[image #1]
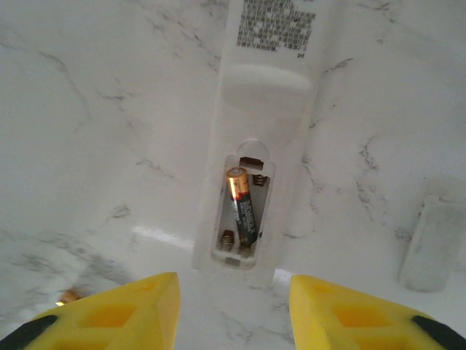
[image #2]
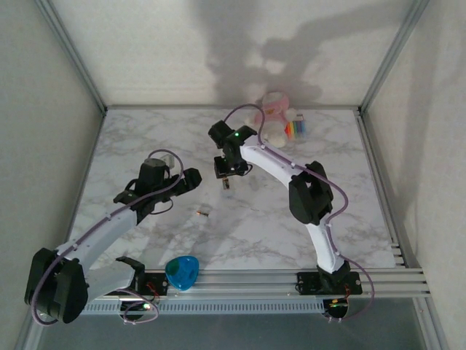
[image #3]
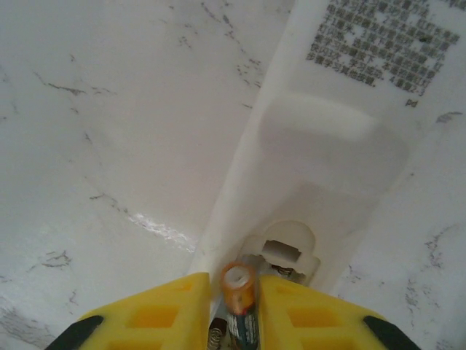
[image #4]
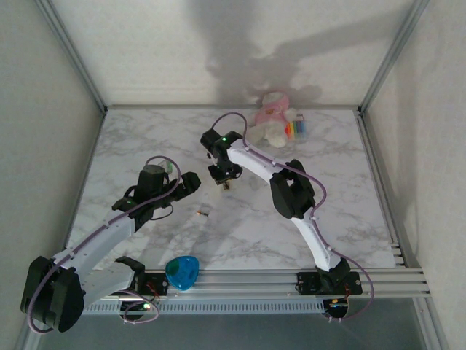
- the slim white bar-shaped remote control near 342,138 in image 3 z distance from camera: 7.8 cm.
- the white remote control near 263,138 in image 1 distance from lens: 13.9 cm.
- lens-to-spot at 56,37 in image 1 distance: 16.2 cm.
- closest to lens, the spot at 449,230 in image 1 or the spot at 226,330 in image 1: The spot at 449,230 in image 1.
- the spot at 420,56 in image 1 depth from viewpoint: 13.9 cm.
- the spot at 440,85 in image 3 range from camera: 7.3 cm.
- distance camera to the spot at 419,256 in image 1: 15.7 cm.
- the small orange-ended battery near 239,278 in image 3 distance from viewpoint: 8.5 cm.
